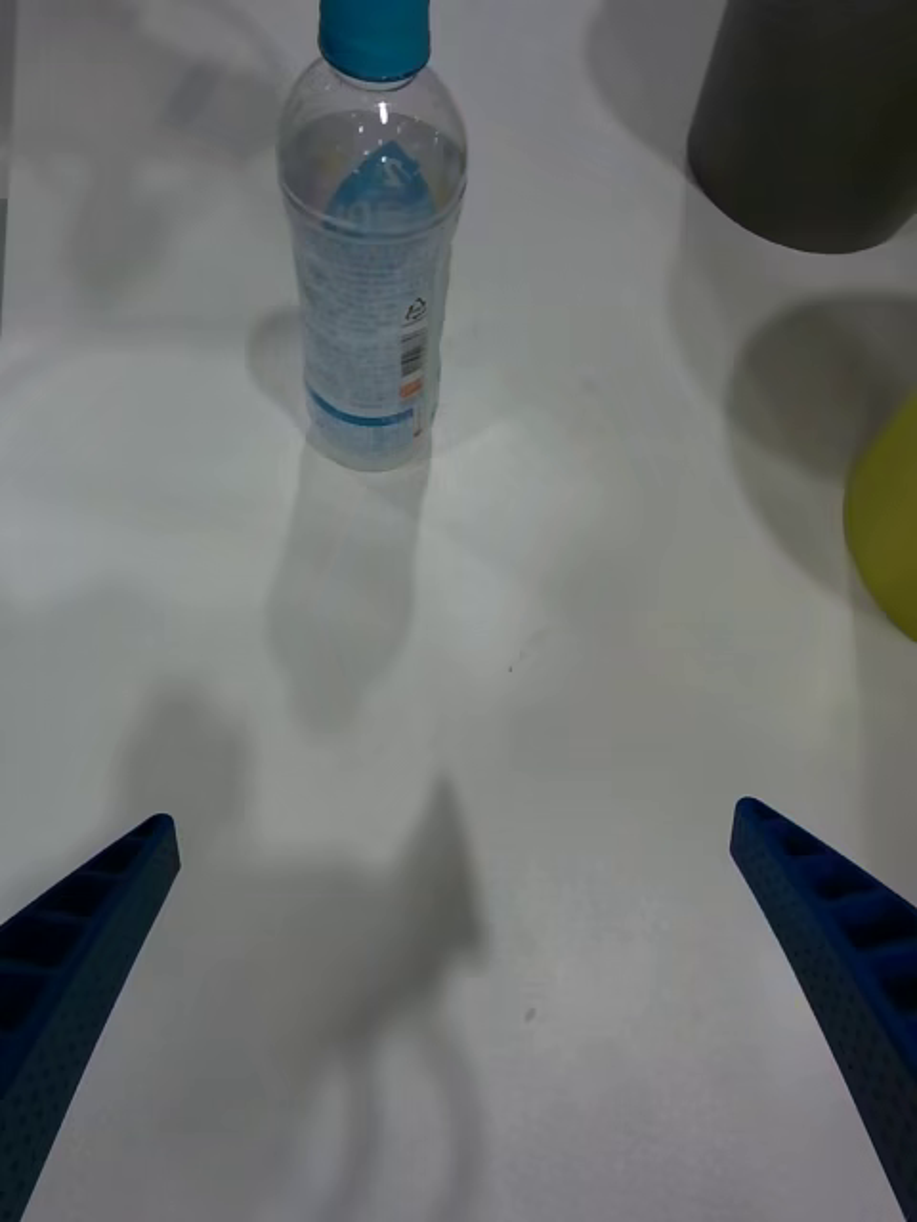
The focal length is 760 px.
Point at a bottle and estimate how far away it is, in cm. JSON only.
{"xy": [371, 163], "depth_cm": 23.0}
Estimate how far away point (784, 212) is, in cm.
45.0
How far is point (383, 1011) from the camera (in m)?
0.298
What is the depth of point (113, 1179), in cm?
26.7
